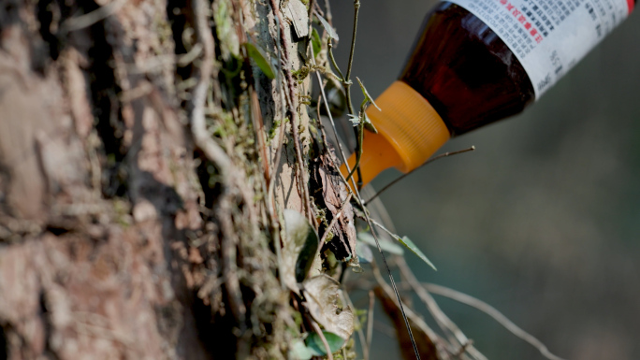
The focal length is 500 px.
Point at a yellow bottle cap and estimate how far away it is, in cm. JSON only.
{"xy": [400, 133], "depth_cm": 19.9}
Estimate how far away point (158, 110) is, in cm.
11.8
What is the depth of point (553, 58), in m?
0.189
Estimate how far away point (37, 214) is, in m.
0.108
